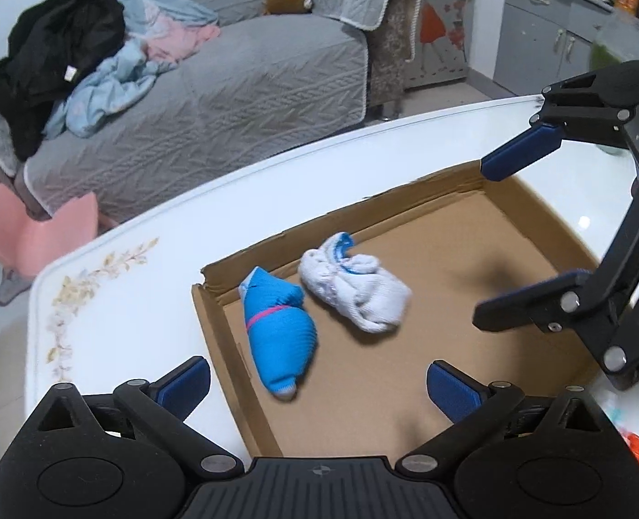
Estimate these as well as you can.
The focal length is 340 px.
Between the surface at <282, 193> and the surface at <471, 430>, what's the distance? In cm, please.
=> It comes to 32.2 centimetres.
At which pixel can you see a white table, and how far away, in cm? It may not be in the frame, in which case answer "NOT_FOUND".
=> <108, 268>, 32.7 centimetres
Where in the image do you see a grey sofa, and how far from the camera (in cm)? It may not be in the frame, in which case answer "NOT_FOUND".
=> <240, 95>, 84.8 centimetres
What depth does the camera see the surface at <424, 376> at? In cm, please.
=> Approximately 22.9 centimetres.
